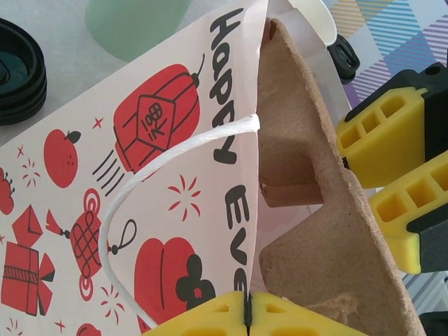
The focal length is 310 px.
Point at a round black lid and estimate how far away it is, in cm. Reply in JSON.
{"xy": [21, 81], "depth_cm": 28.4}
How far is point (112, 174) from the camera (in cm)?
16.7
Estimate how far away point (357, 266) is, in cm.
9.3
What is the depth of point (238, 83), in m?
0.120
